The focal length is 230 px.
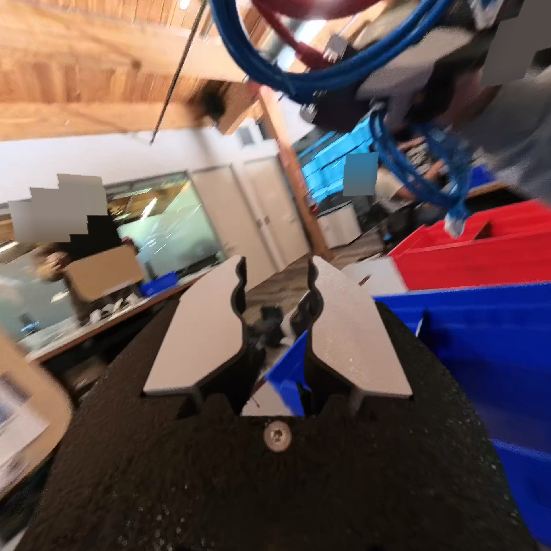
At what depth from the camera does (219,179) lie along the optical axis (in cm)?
441.9

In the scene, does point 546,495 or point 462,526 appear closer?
point 462,526

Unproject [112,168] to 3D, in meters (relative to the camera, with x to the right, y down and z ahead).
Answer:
(-2.340, -1.529, 3.316)

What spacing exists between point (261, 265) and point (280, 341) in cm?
433.1

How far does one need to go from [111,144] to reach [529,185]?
442.0 cm

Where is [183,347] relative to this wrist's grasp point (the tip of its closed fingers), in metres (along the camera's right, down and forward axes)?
(-0.030, 0.032, -0.070)

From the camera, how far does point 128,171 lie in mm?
3441

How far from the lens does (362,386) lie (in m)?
0.063

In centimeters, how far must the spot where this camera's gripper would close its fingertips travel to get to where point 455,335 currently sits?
32.2

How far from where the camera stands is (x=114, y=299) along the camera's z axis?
1.645m

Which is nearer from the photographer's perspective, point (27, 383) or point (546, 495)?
point (546, 495)

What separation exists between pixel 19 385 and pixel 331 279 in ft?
1.252

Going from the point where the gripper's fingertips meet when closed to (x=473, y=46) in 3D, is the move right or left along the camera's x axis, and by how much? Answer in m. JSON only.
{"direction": "right", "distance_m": 0.148}

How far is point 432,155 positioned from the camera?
7.066 ft

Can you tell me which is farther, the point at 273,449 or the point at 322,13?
the point at 322,13

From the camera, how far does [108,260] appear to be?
1.351m

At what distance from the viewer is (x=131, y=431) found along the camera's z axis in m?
0.053

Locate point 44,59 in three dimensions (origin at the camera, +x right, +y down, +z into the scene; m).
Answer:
(-2.018, -1.885, 2.021)

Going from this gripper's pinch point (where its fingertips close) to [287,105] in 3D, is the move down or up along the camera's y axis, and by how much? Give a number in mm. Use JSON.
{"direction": "up", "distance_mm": 3463}

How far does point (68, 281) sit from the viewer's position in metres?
1.399

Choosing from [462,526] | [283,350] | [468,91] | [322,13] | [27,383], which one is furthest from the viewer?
[283,350]

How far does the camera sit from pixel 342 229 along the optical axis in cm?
466.2

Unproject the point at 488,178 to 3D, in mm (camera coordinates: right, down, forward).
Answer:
(1357, -616, 1470)

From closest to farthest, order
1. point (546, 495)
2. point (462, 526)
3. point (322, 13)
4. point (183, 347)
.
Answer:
1. point (462, 526)
2. point (183, 347)
3. point (322, 13)
4. point (546, 495)

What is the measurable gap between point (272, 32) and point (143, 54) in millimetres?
1387

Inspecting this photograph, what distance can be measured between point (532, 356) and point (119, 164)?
4.380 m

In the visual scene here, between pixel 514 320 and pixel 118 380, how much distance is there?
1.289 ft
